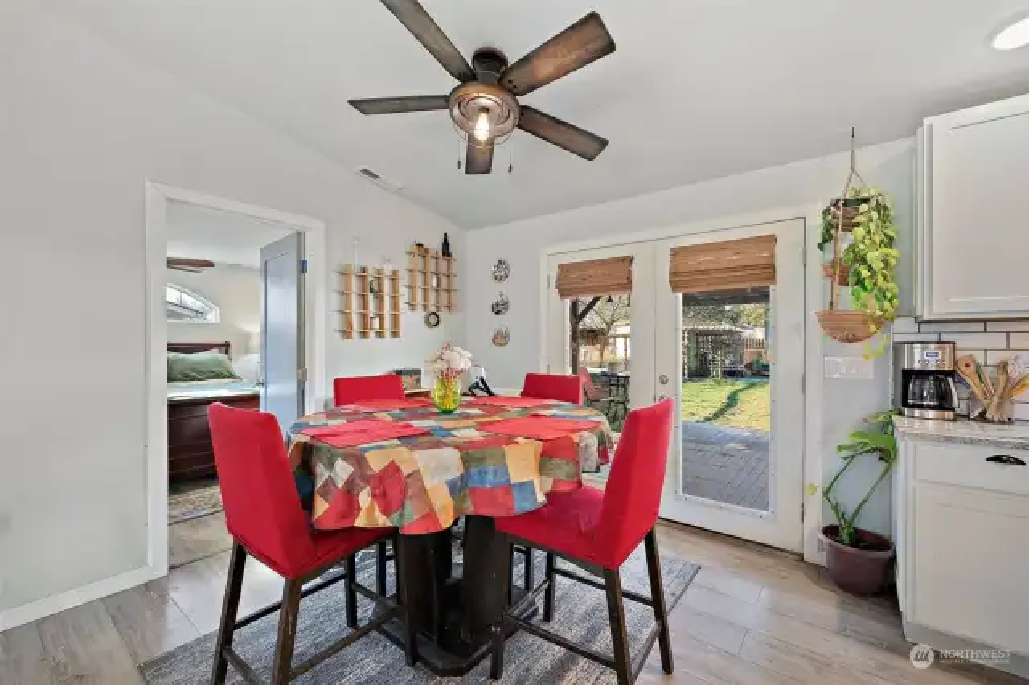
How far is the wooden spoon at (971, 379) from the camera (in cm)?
216.0
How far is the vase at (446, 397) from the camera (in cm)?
220.1
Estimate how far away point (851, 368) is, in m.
2.530
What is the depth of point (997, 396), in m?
2.094
